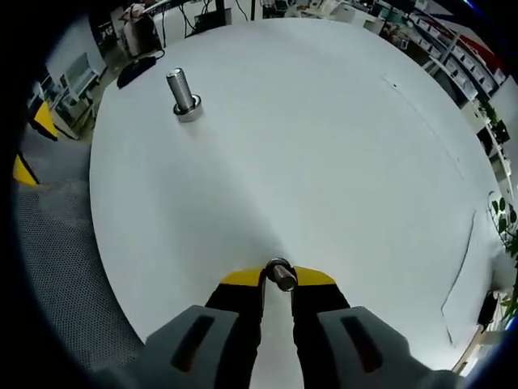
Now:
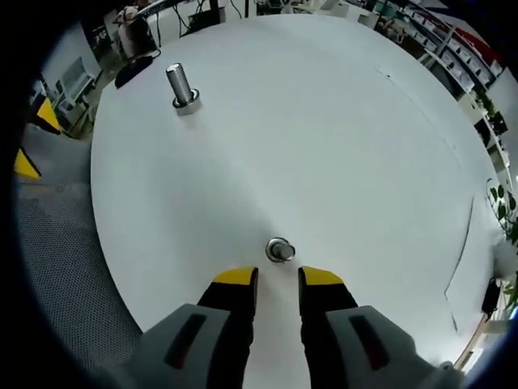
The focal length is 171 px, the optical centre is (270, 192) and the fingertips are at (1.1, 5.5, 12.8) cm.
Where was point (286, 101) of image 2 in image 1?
[290, 110]
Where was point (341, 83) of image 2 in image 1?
[347, 92]
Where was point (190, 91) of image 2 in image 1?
[192, 97]
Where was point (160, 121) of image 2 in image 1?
[161, 125]
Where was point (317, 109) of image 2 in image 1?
[322, 118]
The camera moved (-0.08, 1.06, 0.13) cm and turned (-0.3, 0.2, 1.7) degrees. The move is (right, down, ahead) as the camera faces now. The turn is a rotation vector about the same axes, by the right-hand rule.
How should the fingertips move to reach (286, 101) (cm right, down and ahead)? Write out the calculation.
Same point in image 1: (290, 110)
Lens distortion: small
With the camera's turn undone = (290, 110) rotated by (0.3, -0.2, -1.7) degrees = (287, 108)
Shift in y = 108 − 101 = 7 px, too small to triangulate
Estimated depth ≈ 19.1 cm
Right of the camera ≈ 1.9 cm
Down from the camera ≈ -11.4 cm
Offset = (right, down, depth) − fingertips = (1.9, -11.4, 19.1) − (1.1, 5.5, 12.8) = (0.8, -16.9, 6.3) cm
Between the fingers? no
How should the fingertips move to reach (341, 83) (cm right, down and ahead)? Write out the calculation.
Same point in image 1: (347, 92)
Lens distortion: too large to triangulate
Estimated depth ≈ 21.4 cm
Right of the camera ≈ 11.3 cm
Down from the camera ≈ -17.3 cm
Offset = (right, down, depth) − fingertips = (11.3, -17.3, 21.4) − (1.1, 5.5, 12.8) = (10.2, -22.8, 8.6) cm
Between the fingers? no
